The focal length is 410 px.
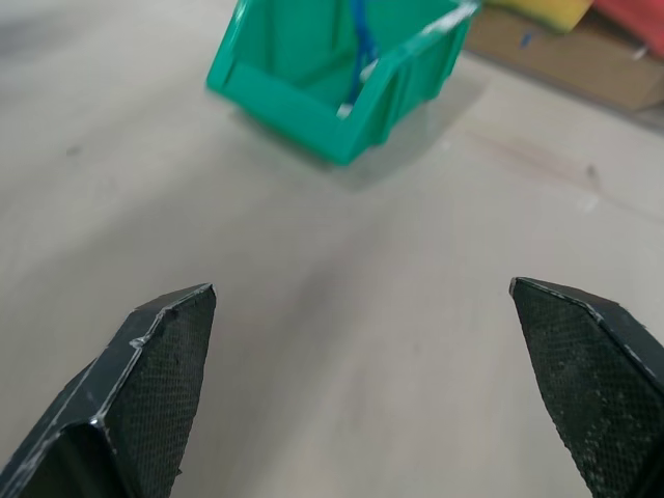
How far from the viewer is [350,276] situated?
22.6 centimetres

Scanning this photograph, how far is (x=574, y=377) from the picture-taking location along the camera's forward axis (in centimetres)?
7.6

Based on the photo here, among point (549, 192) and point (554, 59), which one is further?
point (554, 59)

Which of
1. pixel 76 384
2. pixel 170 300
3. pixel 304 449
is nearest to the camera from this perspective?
pixel 76 384

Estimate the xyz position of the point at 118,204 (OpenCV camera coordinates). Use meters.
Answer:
(-0.122, -0.025, 0.238)

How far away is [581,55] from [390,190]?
0.815 ft

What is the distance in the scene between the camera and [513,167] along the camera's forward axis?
306mm

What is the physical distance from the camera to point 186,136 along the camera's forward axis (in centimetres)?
28.2

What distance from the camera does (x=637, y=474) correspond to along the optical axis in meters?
0.06

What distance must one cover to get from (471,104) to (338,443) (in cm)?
30.1

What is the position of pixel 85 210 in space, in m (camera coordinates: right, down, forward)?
(-0.139, -0.022, 0.233)

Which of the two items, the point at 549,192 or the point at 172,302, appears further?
the point at 549,192

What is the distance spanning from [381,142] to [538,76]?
22.4 cm

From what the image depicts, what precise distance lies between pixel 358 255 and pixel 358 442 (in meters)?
0.10

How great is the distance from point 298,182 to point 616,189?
0.24m

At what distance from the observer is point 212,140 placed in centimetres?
28.3

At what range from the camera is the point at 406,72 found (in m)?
0.24

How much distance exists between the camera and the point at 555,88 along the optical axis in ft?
1.28

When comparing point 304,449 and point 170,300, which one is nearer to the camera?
point 170,300

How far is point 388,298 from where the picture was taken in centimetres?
22.0

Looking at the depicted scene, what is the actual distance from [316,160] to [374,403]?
0.541 ft

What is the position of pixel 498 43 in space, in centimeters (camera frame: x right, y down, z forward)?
(16.5, -19.8, 39.2)

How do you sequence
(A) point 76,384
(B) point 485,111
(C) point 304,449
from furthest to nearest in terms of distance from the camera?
(B) point 485,111
(C) point 304,449
(A) point 76,384
